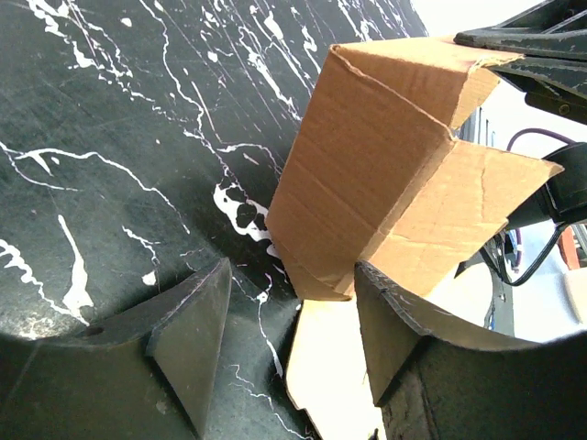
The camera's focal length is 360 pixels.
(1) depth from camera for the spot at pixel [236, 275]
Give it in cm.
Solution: 17.2 cm
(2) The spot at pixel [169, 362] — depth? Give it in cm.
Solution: 8.2 cm
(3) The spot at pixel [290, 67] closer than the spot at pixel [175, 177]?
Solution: no
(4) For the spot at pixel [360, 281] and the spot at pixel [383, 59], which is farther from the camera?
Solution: the spot at pixel [360, 281]
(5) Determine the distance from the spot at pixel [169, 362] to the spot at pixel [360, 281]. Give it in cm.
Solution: 7.9 cm
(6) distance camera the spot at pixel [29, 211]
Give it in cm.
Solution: 12.0 cm
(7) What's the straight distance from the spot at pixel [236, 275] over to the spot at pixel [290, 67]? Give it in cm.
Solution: 16.8 cm
